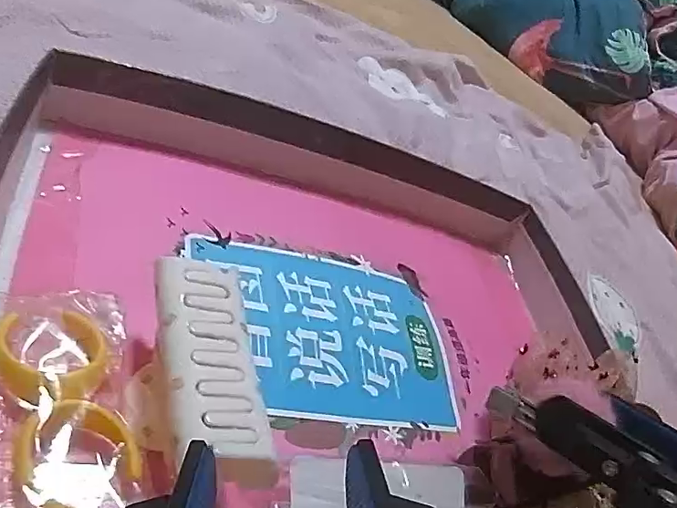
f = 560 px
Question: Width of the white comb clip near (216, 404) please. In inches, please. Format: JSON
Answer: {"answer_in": 1.0}

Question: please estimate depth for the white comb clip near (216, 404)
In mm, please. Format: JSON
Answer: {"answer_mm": 147}

